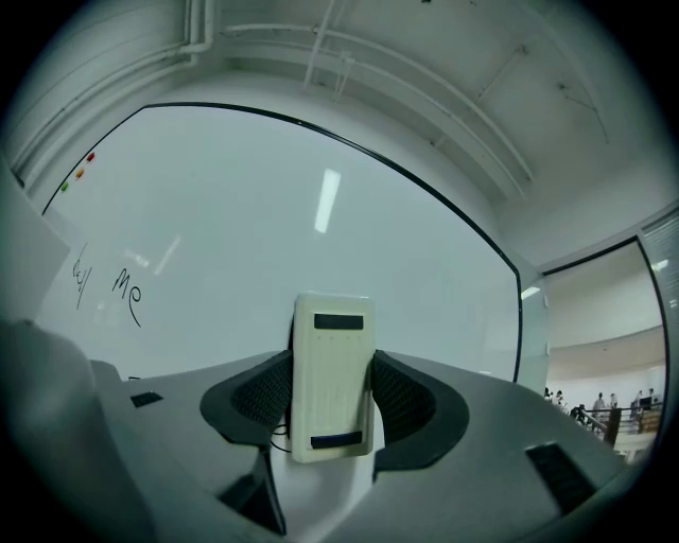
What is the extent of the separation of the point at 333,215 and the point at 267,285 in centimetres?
9.6

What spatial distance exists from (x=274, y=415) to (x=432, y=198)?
0.314 metres

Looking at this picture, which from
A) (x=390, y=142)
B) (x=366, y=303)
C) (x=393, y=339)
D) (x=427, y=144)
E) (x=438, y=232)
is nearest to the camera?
(x=366, y=303)

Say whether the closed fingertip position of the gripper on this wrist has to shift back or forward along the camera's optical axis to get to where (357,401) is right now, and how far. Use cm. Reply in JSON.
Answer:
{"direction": "back", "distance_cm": 2.3}

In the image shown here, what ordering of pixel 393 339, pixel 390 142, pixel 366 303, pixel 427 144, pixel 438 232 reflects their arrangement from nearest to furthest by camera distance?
pixel 366 303 → pixel 393 339 → pixel 438 232 → pixel 390 142 → pixel 427 144

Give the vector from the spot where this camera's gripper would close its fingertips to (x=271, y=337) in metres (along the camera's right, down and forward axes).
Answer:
(-0.045, -0.002, 0.007)

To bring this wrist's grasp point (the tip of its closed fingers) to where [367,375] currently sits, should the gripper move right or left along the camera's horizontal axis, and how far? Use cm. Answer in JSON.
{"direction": "right", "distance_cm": 2.5}

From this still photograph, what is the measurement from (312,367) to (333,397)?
0.024 meters

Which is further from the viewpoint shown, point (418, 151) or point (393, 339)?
point (418, 151)

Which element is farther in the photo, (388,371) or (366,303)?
(366,303)

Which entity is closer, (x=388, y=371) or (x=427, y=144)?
(x=388, y=371)

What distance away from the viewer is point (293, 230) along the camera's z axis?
14.6 centimetres

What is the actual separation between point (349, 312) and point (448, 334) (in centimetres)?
14.0

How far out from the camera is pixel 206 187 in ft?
0.444

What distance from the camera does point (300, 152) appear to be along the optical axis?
18.4 centimetres

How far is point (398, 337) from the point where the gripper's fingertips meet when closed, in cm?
7.2

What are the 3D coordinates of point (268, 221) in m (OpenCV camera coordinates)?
(-0.067, -0.048, 0.142)

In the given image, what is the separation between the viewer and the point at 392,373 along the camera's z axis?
7.1 centimetres

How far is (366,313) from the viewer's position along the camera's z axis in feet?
0.330

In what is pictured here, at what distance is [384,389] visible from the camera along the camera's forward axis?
7.5cm

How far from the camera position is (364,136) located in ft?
2.972

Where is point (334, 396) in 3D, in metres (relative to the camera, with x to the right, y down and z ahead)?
(-0.002, 0.076, 0.083)

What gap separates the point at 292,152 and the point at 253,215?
0.379 feet

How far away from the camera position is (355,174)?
0.194 m

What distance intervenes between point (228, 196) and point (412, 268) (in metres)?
0.212

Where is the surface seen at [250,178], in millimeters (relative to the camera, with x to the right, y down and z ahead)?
(-99, -105, 152)

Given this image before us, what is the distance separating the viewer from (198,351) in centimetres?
9.4
